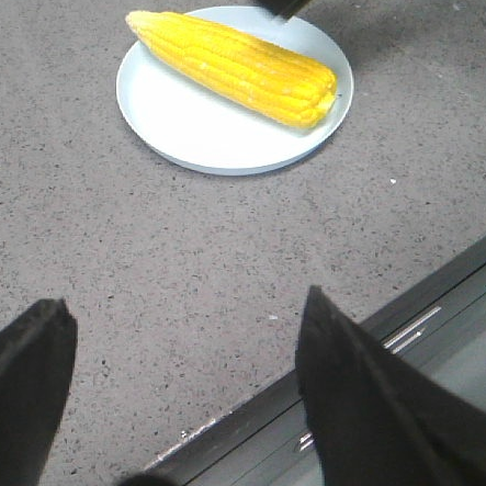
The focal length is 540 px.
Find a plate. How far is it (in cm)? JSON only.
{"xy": [199, 130], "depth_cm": 40.8}
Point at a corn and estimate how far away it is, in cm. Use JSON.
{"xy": [281, 83], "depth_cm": 37.8}
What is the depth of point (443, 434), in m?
0.070
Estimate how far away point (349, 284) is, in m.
0.334
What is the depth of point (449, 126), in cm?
40.3
